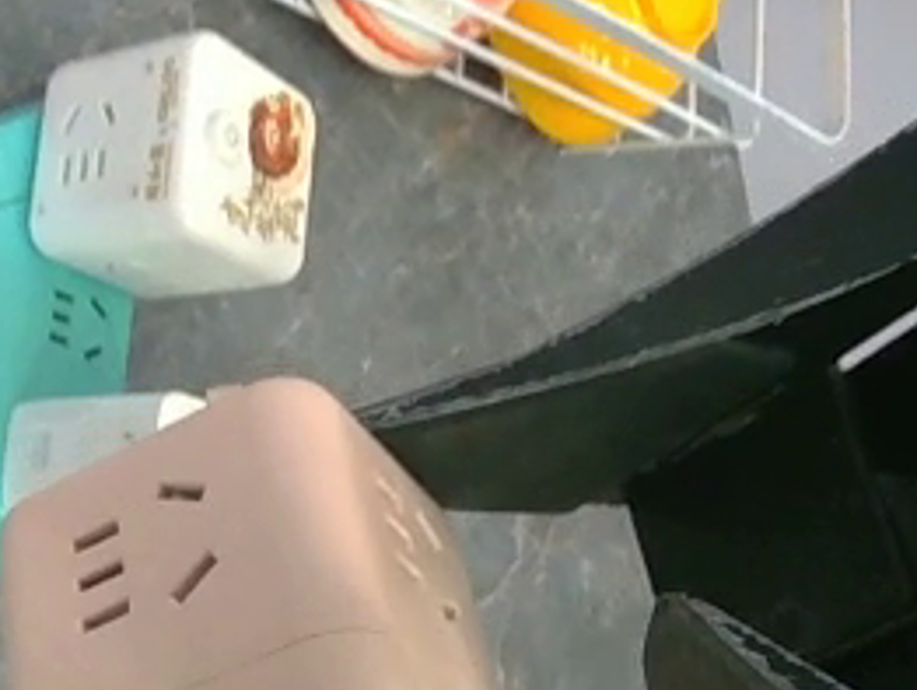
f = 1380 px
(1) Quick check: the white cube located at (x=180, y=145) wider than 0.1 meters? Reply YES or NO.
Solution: NO
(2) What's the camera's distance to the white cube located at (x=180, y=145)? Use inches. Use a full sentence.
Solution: From the lens, the white cube located at (x=180, y=145) is about 13.8 inches away.
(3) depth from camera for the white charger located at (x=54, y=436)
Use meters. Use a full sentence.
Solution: The distance between the lens and the white charger located at (x=54, y=436) is 0.363 meters.
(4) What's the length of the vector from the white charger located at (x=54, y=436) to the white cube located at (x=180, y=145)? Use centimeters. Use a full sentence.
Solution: The Euclidean distance from the white charger located at (x=54, y=436) to the white cube located at (x=180, y=145) measures 8.2 centimeters.
